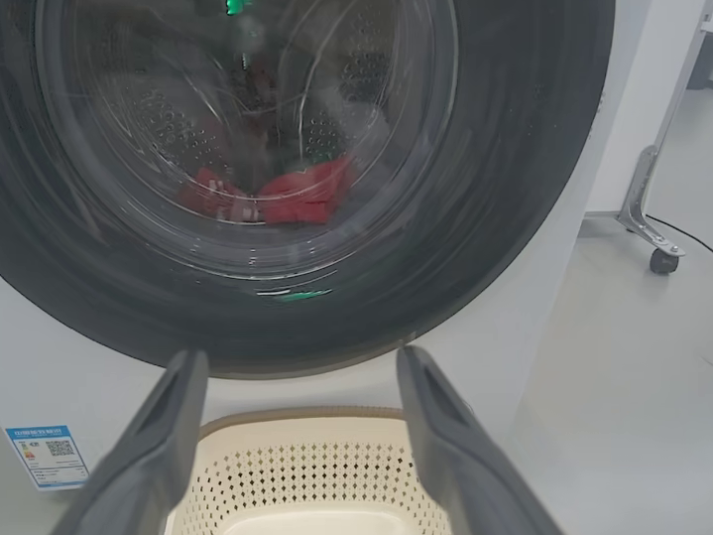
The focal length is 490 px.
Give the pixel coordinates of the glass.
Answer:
(304, 192)

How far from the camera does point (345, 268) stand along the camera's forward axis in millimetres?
411

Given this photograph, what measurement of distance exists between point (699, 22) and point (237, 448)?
112.8cm

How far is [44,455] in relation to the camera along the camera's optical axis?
19.35 inches

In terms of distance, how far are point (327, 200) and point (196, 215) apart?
11.3 centimetres

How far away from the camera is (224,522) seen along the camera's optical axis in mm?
483

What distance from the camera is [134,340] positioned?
39.4 cm

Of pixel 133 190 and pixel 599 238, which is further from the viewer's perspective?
pixel 599 238

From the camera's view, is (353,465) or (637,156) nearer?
(353,465)

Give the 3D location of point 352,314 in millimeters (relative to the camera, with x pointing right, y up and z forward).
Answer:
(-3, -41, 418)

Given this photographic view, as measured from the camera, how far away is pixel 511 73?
14.02 inches

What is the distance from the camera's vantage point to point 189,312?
1.310 ft

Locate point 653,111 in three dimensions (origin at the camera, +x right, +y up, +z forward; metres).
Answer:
(0.608, 0.319, 1.090)

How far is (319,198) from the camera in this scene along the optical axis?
42.2cm

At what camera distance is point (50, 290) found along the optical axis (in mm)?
359

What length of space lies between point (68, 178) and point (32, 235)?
52 mm

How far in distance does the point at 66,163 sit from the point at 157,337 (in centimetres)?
15.8
